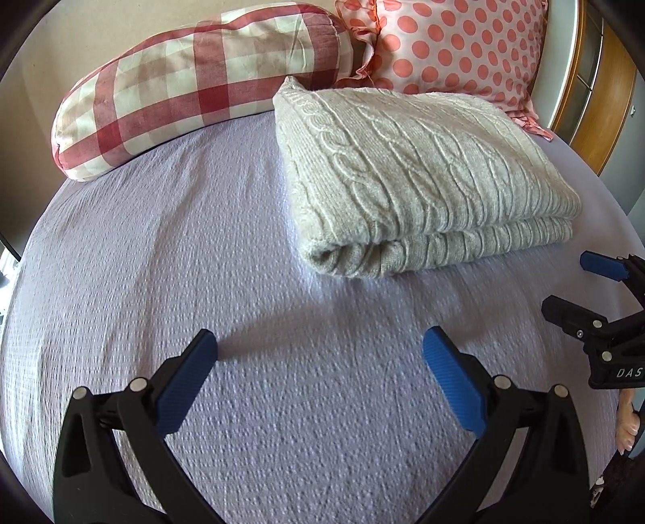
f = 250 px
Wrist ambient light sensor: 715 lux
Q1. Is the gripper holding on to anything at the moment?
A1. No, it's empty.

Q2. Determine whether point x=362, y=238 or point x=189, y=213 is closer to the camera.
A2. point x=362, y=238

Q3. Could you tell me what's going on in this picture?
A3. Black gripper jaws with blue pads reach over a lilac-covered bed where a folded cream cable-knit blanket lies near two red-patterned pillows, with another gripper at the right edge.

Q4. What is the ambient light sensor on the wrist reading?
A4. 715 lux

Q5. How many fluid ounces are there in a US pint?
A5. There are 16 US fluid ounces in a US pint.

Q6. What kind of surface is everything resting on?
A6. Everything is resting on a bed with a textured lilac cover.

